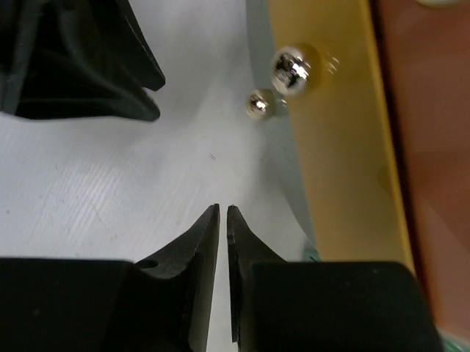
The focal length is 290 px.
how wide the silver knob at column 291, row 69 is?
1.8 centimeters
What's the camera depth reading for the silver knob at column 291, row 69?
13.5 centimeters
